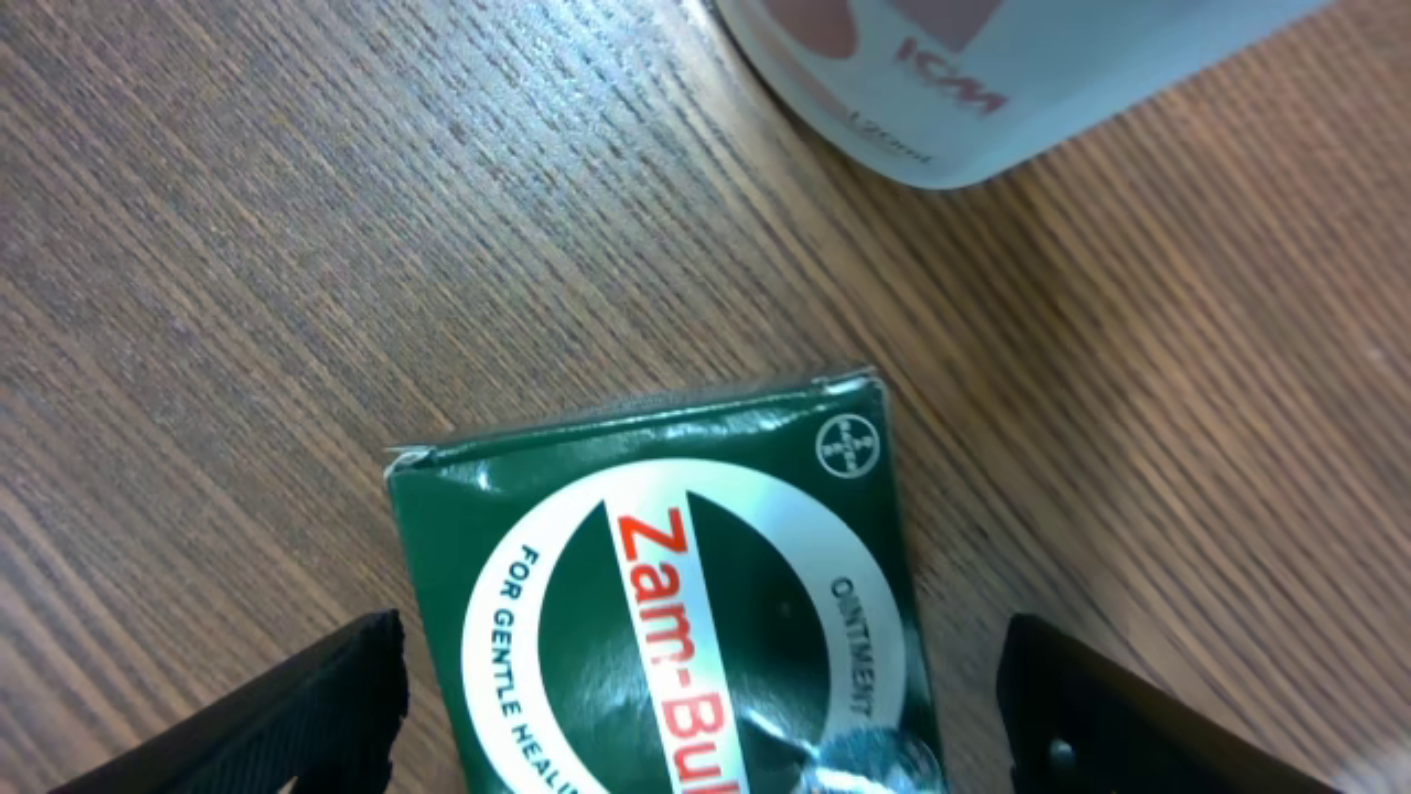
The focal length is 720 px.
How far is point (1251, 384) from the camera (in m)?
0.111
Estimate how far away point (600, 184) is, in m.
0.111
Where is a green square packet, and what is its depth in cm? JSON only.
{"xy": [653, 543], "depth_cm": 9.2}
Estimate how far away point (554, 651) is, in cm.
9.3
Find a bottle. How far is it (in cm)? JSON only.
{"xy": [942, 87], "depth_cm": 6.6}
